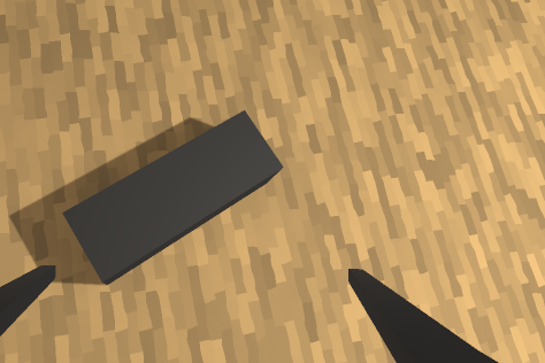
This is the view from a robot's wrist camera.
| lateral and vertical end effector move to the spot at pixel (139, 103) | Left 6.9 cm, then up 5.2 cm. |
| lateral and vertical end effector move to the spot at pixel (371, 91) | Right 14.0 cm, then up 6.3 cm. |
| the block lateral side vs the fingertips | Left. |
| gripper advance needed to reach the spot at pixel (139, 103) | 24.5 cm. |
